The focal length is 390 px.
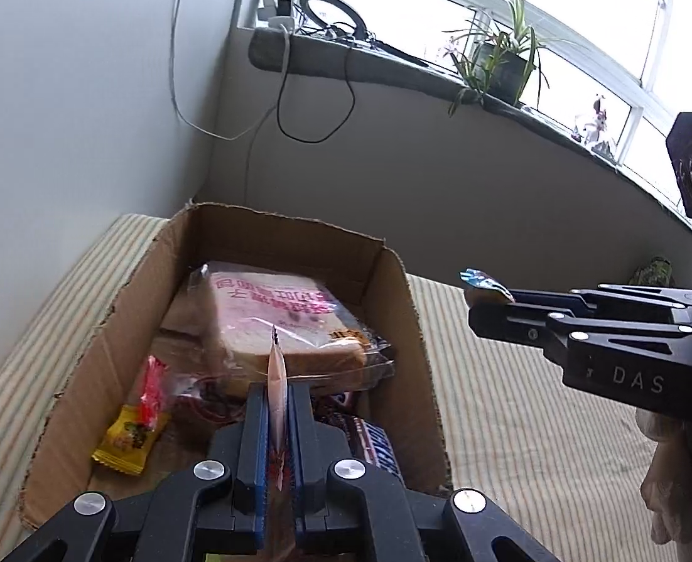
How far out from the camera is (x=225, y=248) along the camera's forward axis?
30.1 centimetres

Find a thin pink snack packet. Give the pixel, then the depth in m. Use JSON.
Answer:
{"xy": [277, 373], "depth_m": 0.119}

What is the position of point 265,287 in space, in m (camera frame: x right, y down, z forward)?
(-0.050, 0.004, 0.238)

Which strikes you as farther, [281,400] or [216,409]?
[216,409]

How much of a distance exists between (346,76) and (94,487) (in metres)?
0.688

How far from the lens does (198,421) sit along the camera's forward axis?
17.6cm

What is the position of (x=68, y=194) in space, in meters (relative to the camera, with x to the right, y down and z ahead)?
(-0.216, -0.073, 0.244)

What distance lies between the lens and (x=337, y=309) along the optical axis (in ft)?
0.779

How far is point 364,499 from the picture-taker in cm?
6.8

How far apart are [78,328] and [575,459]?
0.415 meters

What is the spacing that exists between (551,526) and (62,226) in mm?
438

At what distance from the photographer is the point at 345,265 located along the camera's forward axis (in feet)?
1.039

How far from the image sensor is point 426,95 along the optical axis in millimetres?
646

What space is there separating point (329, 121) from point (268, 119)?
112mm

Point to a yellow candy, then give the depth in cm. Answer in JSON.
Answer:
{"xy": [125, 434], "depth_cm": 16.2}

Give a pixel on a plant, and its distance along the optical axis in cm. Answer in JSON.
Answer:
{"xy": [499, 58], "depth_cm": 61.3}

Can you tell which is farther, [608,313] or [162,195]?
[162,195]

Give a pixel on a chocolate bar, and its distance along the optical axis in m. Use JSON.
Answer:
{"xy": [372, 445], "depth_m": 0.179}

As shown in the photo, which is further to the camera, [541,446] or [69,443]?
[541,446]

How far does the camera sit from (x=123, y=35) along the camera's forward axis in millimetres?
246

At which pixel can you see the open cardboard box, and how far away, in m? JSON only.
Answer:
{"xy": [401, 305], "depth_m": 0.263}

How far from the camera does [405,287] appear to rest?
0.268m
